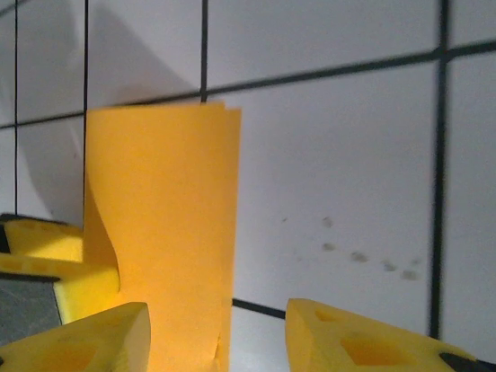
For the next grasp on the paper @ <164, 203>, shift left or shift right?
[a] right
[b] left
b
How far forward, along the gripper's axis, is the paper @ <164, 203> from the tips of the jaws?
[a] 5.0 cm
[b] 7.0 cm
[c] 3.6 cm
[d] 9.9 cm
d
